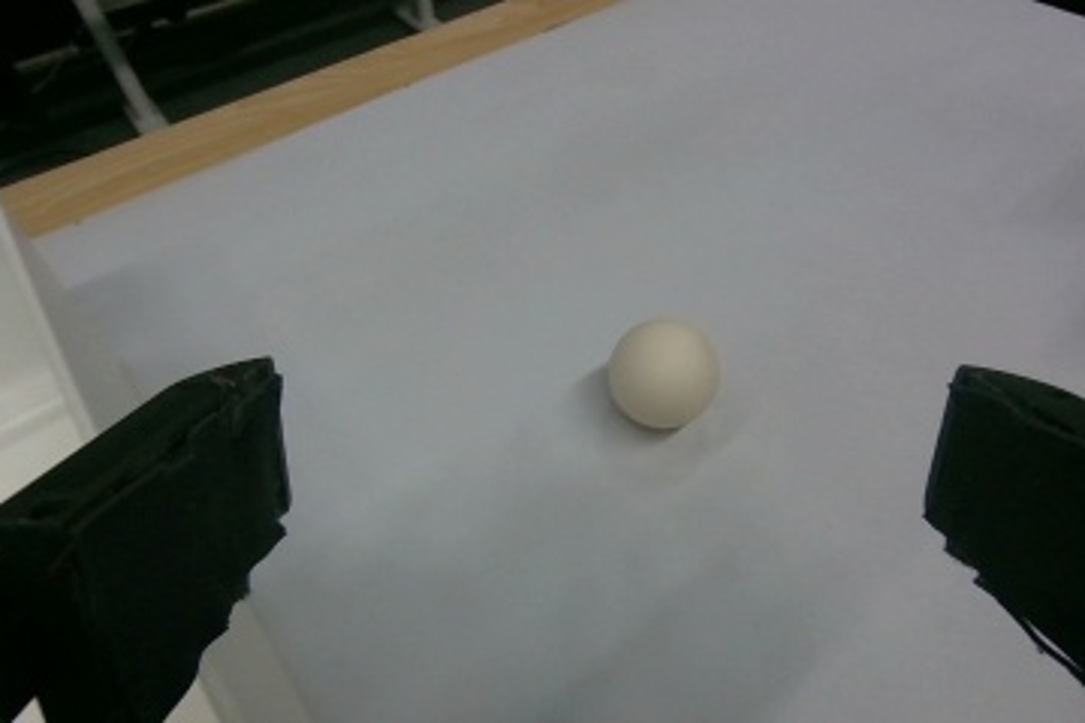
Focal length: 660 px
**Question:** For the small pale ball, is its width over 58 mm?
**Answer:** no

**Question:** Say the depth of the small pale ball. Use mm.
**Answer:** The small pale ball sits about 225 mm away.

